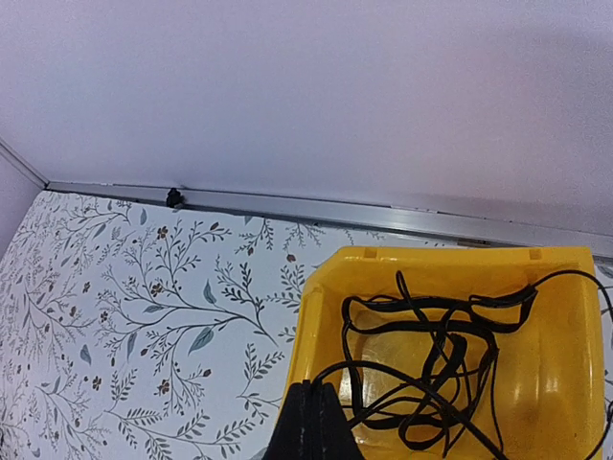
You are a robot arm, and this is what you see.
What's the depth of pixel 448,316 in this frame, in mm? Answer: about 182mm
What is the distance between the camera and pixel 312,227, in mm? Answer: about 293mm
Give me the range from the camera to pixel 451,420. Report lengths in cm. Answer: about 16.2cm
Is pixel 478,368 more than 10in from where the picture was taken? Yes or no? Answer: no
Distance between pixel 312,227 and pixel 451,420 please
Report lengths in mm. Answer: about 195mm
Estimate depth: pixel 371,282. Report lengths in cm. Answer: about 18.7cm
